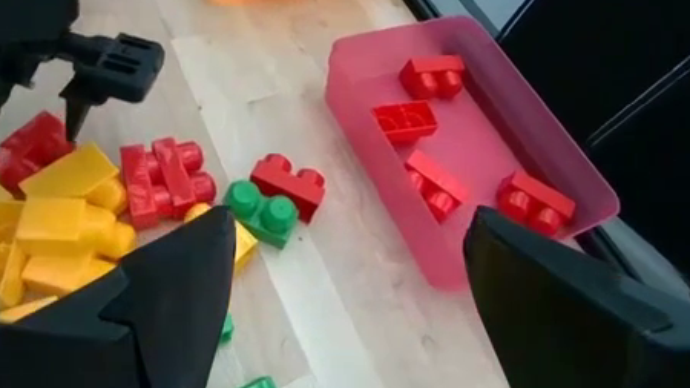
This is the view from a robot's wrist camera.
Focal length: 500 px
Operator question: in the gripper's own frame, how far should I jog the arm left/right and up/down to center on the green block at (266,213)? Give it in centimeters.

4.4 left, 14.0 down

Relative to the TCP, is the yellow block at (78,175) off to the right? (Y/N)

N

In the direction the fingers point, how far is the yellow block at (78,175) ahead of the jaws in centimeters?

25.2

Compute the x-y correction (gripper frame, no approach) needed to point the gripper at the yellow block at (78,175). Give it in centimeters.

18.8 left, 10.6 down

